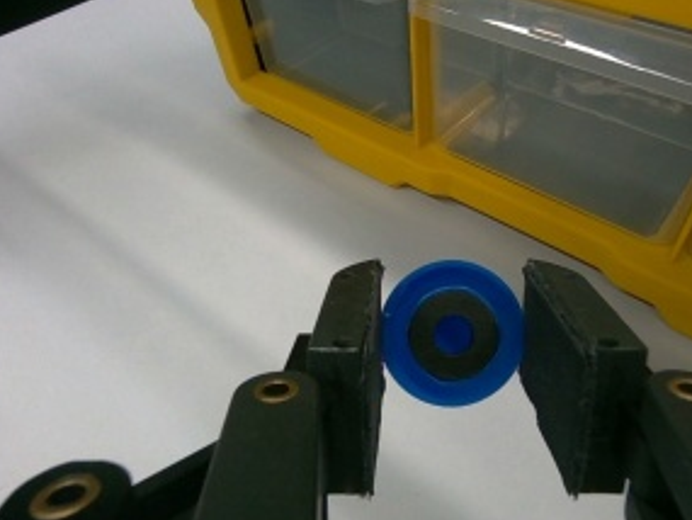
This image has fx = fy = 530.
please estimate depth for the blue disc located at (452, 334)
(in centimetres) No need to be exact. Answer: 9 centimetres.
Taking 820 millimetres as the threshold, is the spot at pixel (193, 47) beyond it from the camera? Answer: Nope.
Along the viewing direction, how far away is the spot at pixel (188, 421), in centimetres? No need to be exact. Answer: 20 centimetres.
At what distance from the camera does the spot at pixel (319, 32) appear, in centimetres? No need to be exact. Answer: 26 centimetres.
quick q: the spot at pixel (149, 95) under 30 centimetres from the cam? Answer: Nope.
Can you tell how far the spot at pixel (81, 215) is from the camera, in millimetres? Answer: 287 millimetres.
